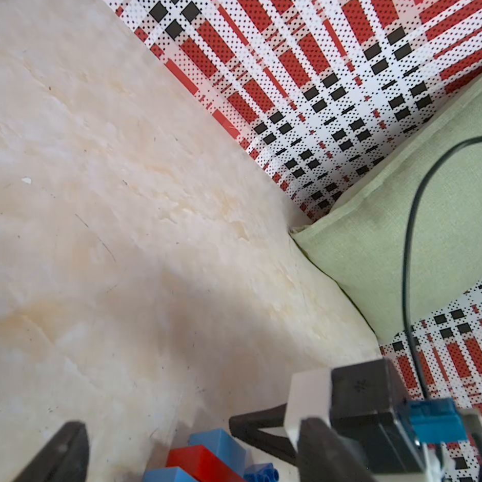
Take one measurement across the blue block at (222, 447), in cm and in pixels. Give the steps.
Real span ~ 4.0 cm
Opposite edges: (197, 432), (244, 460)
Apparent span = sqrt((244 - 197)**2 + (460 - 432)**2) = 55 px
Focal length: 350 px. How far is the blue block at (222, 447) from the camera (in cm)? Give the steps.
Distance from the camera = focal length * real span / apparent span = 350 * 4.0 / 55 = 25.5 cm
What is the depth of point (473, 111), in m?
0.52
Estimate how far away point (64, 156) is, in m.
0.29
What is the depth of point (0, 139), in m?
0.25
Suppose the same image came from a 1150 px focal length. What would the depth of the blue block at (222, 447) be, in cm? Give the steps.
Distance from the camera = focal length * real span / apparent span = 1150 * 4.0 / 55 = 83.6 cm
